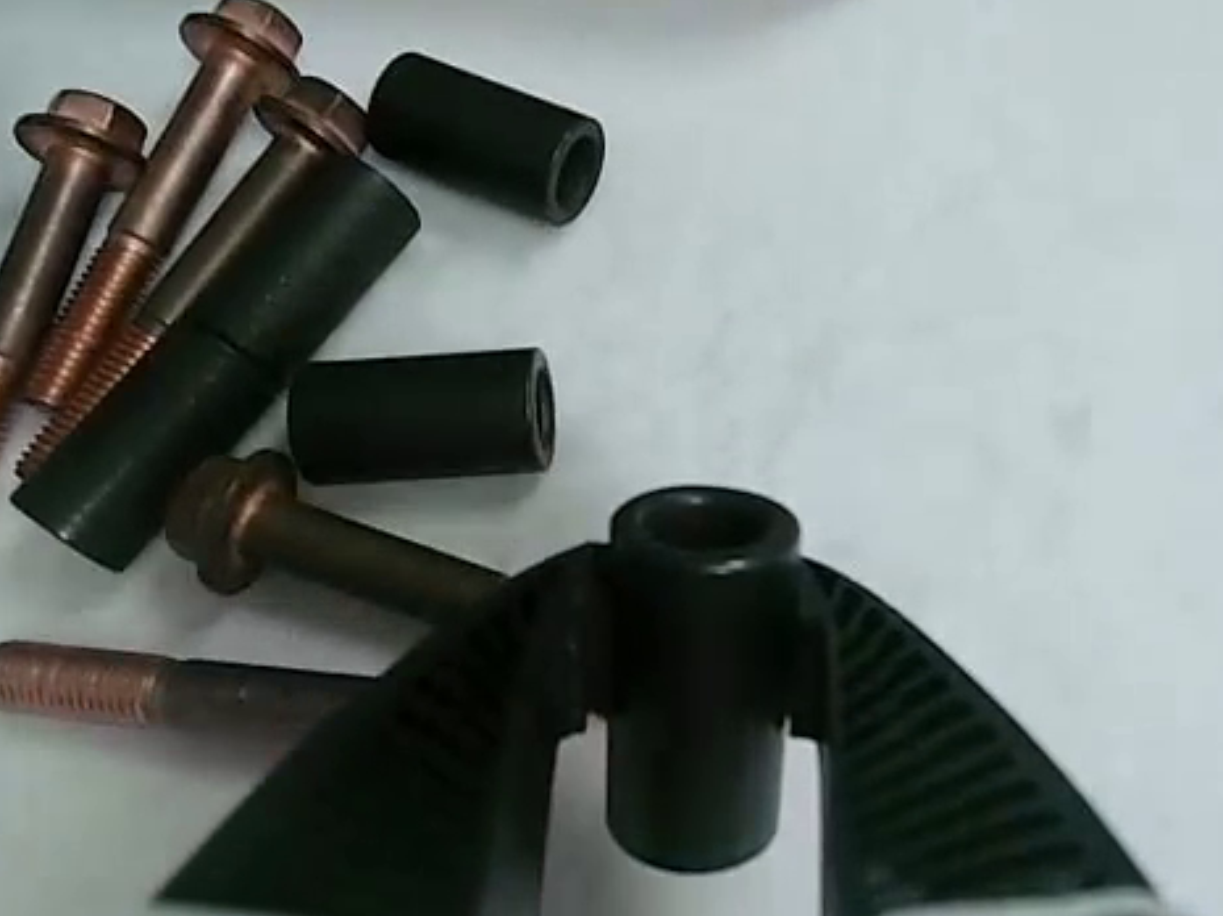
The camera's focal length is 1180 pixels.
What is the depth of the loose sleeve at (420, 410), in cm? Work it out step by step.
Actual span ≈ 1.7 cm
Edge pixels: (417, 357), (425, 478)
Span in the image = √((425 − 417)² + (478 − 357)²) = 121 px
Distance = focal length × actual span ÷ span in the image = 1180 × 1.7 ÷ 121 = 16.6 cm
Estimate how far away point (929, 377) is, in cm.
18.2
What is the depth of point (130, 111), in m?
0.196
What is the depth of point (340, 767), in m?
0.095
